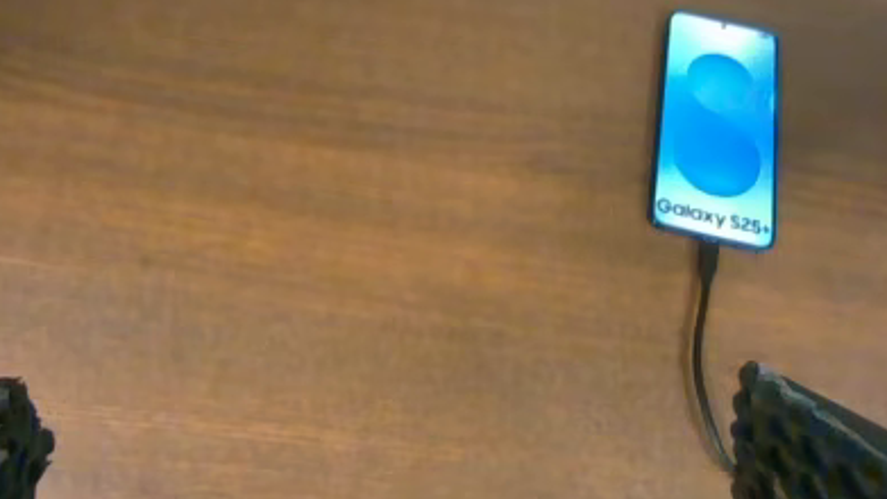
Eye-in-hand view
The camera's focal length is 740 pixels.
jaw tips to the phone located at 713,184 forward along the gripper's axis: 0.323 m
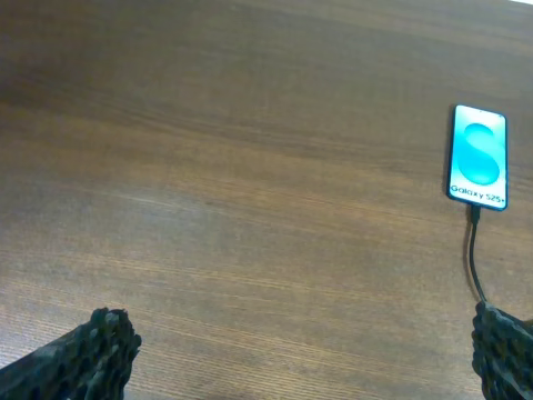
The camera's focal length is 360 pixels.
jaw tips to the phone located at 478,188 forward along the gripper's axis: 0.347 m
